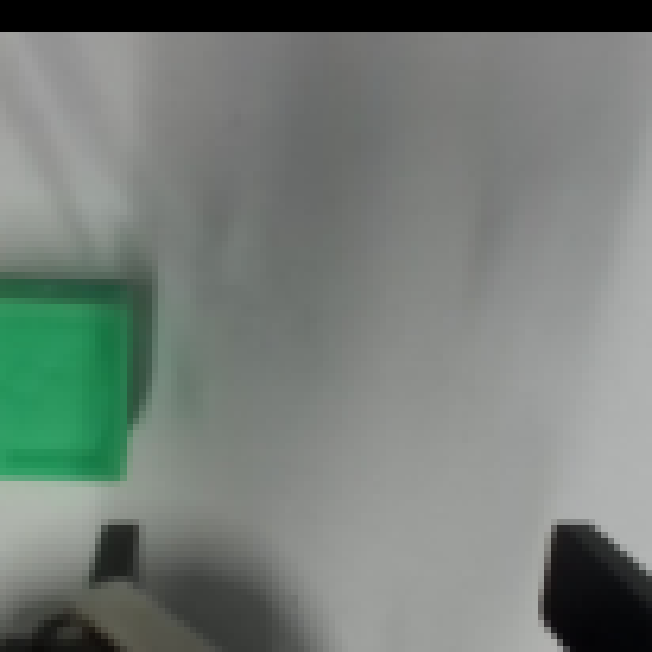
- Depth to the spot at (x=243, y=420), please. Report lengths in millimetres. Number only.
= 275
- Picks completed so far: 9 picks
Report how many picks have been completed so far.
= 9 picks
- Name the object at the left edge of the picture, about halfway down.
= A green box or block
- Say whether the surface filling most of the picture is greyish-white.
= Yes, it is
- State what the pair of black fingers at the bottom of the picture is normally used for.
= They are normally used for gripping and picking up objects.
- What's the distance from my viewpoint to the green block @ (x=41, y=376) in millimetres? Number only.
= 211
- Give me the depth of the white table @ (x=433, y=231). Report lengths in millimetres. Number only.
= 279
